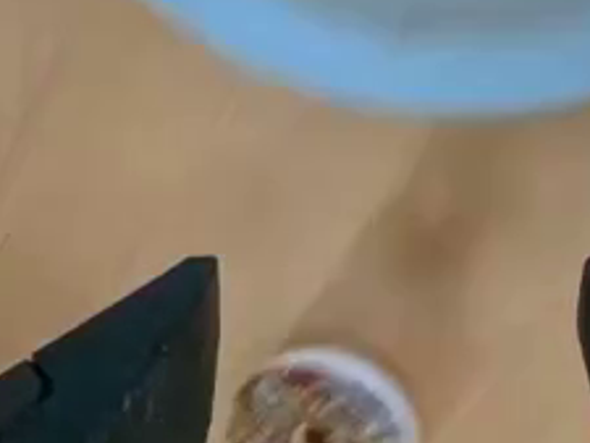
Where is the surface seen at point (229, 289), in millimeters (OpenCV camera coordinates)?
(-17, 17, 223)

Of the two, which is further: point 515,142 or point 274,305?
point 274,305

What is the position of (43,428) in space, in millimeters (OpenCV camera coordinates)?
(-19, 15, 66)

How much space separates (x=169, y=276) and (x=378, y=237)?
11.7 cm

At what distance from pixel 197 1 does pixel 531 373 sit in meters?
0.122

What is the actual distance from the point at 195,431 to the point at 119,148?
5.18 inches

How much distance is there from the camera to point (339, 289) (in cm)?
21.7

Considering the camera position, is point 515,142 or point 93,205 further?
point 93,205

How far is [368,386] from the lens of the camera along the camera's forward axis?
21.1 centimetres

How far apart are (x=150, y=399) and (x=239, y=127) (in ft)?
0.446

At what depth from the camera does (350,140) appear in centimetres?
20.6

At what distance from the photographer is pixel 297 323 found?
0.222 m

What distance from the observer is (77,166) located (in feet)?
0.733

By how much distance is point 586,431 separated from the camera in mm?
214

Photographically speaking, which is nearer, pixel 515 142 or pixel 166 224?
pixel 515 142

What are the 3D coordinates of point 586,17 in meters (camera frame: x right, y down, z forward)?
(0.061, -0.043, 0.175)

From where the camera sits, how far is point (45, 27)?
0.215 metres

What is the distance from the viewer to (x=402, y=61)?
191 millimetres

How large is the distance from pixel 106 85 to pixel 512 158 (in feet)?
0.337

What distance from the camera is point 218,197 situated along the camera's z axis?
0.713ft

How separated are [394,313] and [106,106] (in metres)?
0.090
